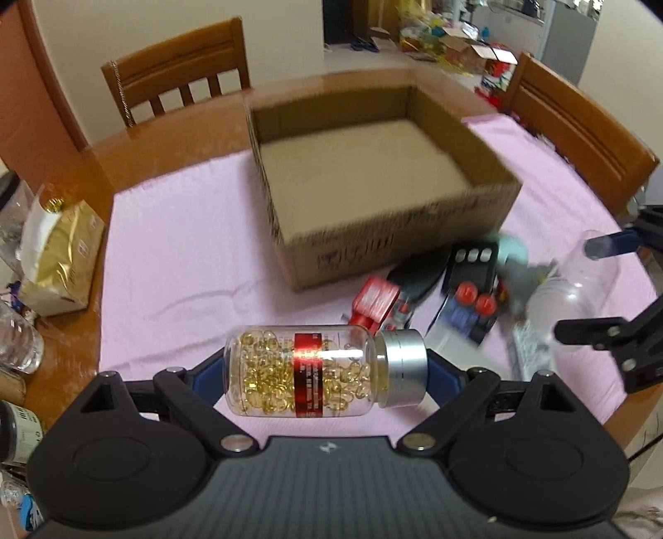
Estimate how far from the lens the spot at pixel (68, 358) is.
248mm.
how far apart the spot at pixel (493, 98) and the pink cloth at (187, 257)
1889mm.
For this image, determine the depth of the round wooden table at (166, 141).
443mm.
Who's farther from the camera here, the spot at pixel (213, 525) or the pink cloth at (187, 257)?
The pink cloth at (187, 257).
Need the farther of the gold packet at (62, 253) and the spot at pixel (421, 24) from the camera.
The spot at pixel (421, 24).
Which is the far one, the spot at pixel (493, 98) or the spot at pixel (477, 175)?
The spot at pixel (493, 98).
